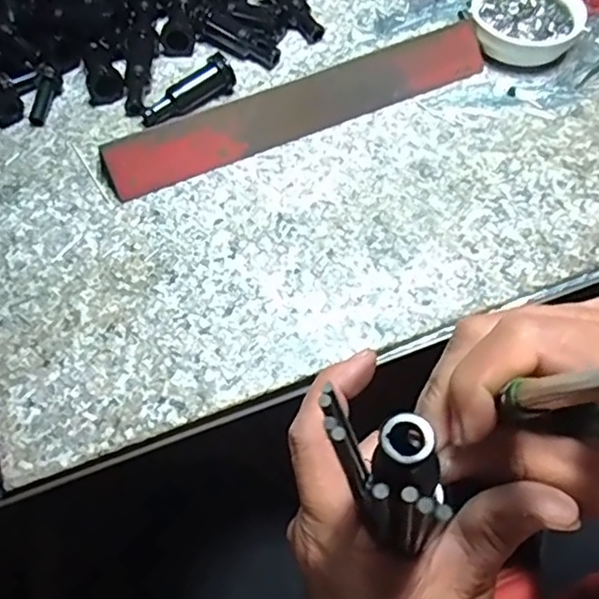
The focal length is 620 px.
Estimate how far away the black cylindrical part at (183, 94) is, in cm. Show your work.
Endpoints: (147, 127), (231, 66)
Physical size ~ 6.8 cm
Size in pixels = sqrt((231 - 147)**2 + (127 - 66)**2) = 104 px
Distance = focal length * physical size / size in pixels = 620 * 6.8 / 104 = 40.5 cm
